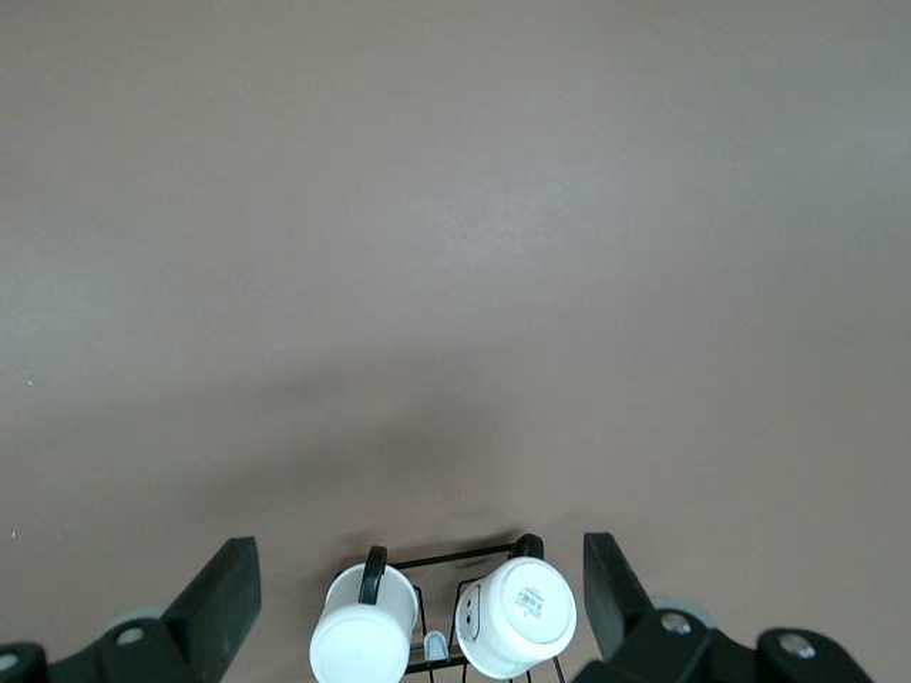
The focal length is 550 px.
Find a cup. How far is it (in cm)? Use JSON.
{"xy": [362, 636], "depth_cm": 47.3}
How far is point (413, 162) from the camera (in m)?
0.570
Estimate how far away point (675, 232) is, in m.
0.588
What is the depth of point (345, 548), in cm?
62.0
